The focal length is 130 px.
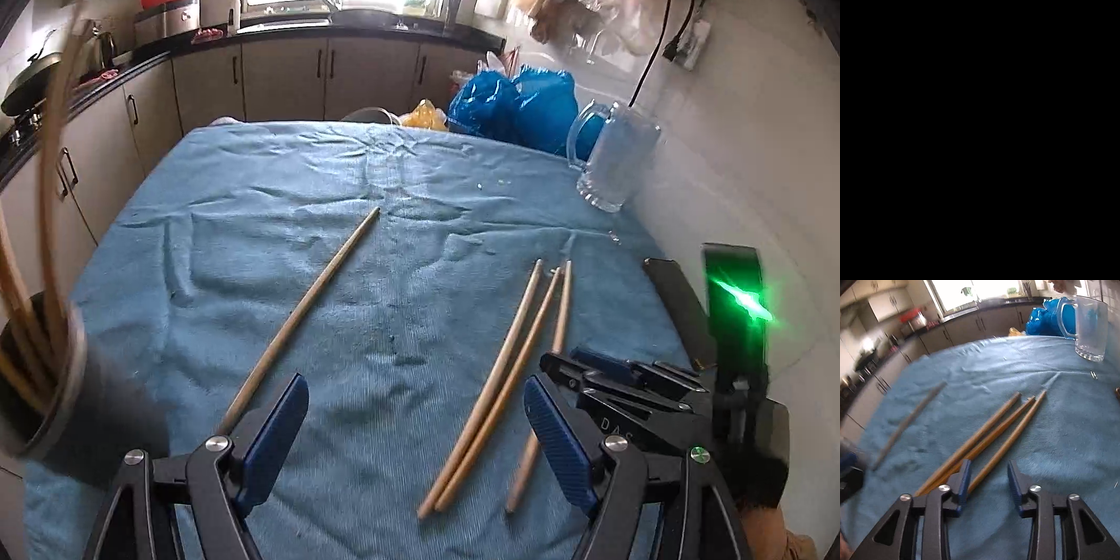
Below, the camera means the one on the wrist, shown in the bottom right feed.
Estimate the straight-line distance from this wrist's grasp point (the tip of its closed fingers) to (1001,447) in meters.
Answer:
0.025

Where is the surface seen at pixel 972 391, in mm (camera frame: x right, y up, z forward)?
(-13, 48, 220)

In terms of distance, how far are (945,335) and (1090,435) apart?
1.519 metres

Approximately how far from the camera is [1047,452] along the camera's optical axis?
4.86 inches

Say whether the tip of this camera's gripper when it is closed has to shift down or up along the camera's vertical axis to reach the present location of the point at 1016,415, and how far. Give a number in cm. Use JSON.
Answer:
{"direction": "up", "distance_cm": 5.1}

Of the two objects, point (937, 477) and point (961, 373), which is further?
point (961, 373)

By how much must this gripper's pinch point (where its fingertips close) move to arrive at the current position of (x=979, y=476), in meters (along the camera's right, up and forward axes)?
(-0.010, -0.012, 0.001)

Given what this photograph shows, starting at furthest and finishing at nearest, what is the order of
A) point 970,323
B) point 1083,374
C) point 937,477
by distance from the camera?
point 970,323, point 1083,374, point 937,477

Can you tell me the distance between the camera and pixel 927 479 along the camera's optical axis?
14.6 cm

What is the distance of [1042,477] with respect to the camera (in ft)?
0.360

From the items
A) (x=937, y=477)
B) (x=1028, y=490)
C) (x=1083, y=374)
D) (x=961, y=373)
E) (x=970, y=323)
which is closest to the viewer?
(x=1028, y=490)

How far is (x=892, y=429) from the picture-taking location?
0.237m

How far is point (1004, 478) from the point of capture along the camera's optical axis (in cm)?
12.2

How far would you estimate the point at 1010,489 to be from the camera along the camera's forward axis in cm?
11.4

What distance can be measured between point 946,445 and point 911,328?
1602 mm

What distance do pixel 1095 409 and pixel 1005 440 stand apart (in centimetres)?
13.6

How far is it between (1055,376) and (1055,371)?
19 mm

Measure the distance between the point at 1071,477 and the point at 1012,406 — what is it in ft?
0.381

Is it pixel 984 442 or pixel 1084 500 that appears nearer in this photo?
pixel 1084 500

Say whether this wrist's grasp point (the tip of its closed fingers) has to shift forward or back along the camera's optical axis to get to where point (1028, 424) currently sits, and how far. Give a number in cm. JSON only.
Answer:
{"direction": "forward", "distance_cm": 2.5}

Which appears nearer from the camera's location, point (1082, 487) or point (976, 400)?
point (1082, 487)

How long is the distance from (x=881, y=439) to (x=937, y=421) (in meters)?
0.158

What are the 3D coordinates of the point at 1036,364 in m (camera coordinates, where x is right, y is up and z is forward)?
(0.106, 0.109, 0.221)

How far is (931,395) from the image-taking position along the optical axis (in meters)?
0.252

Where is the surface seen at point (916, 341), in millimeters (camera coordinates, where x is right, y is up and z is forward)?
(-729, 902, 1190)

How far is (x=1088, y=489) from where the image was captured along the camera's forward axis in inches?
3.26

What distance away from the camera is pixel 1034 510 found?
0.058 metres
